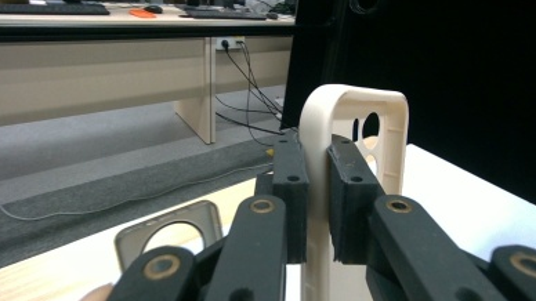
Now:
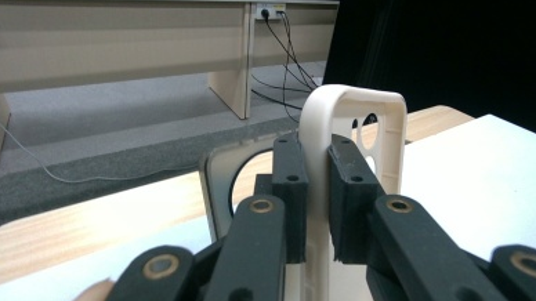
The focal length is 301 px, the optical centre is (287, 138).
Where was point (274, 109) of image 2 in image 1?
[239, 132]
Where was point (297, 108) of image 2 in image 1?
[263, 129]
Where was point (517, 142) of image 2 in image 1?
[428, 170]
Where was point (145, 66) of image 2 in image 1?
[107, 99]
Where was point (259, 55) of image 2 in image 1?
[221, 83]
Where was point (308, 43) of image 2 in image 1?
[268, 69]
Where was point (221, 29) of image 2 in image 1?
[183, 60]
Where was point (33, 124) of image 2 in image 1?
out of view
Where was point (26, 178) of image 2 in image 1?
out of view
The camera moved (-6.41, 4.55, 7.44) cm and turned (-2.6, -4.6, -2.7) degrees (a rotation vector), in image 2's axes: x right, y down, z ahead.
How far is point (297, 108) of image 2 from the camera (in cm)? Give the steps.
In image 1: (263, 129)
Lens distortion: small
Without the rotation = (263, 129) rotated by (2.6, 4.6, 2.7) degrees = (288, 115)
Disparity in x = 288 − 297 = -9 px, too small to triangulate
Depth ≈ 205.0 cm
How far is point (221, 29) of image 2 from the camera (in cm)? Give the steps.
In image 1: (183, 60)
Lens distortion: small
Without the rotation = (183, 60) rotated by (2.6, 4.6, 2.7) degrees = (212, 43)
Disparity in y = 43 − 29 = 14 px
Pixels from centre = 43 − 138 = -95 px
Depth = (focal length × move down − pixels from centre × move ahead) ÷ disparity = (301 × 4.55 − (-95) × 7.44) ÷ 14 = (1369.55 − (-706.8)) ÷ 14 = 2076.35 ÷ 14 = 148.3 cm
